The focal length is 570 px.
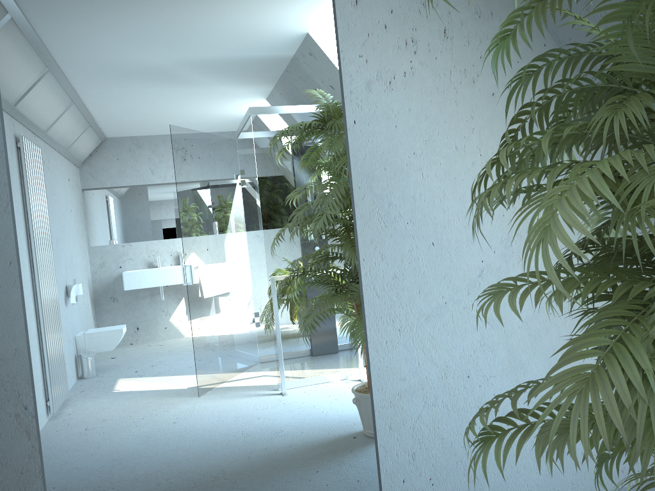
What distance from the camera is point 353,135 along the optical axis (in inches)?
79.3

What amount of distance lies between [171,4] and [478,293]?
58.5 inches

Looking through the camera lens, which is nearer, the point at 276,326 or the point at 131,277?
the point at 131,277

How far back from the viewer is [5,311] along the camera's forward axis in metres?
1.73

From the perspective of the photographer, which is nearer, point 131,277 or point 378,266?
point 131,277

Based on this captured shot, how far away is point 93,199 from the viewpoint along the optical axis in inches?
71.2

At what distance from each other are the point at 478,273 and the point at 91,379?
1403 mm

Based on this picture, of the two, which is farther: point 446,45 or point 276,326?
point 446,45

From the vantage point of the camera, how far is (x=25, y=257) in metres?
1.76

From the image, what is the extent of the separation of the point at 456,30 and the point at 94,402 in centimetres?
181

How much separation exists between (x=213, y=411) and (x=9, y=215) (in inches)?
35.3

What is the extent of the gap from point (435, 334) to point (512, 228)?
1.68 ft

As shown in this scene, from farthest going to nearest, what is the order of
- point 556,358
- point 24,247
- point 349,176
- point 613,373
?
point 556,358 > point 349,176 > point 24,247 > point 613,373

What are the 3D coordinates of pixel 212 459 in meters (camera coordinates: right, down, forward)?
(-0.39, 0.72, 1.91)

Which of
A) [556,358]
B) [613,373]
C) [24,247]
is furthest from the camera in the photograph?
[556,358]

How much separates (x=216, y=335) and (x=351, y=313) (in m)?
0.48

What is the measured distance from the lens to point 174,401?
6.16 ft

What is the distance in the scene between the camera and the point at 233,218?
1924mm

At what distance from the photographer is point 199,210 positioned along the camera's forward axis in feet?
6.22

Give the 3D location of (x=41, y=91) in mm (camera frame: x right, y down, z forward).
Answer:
(-893, -480, 1769)

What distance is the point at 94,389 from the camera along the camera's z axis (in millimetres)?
1813

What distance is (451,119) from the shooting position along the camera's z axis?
2113 mm

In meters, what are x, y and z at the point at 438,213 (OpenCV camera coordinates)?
(0.41, -0.12, 2.10)
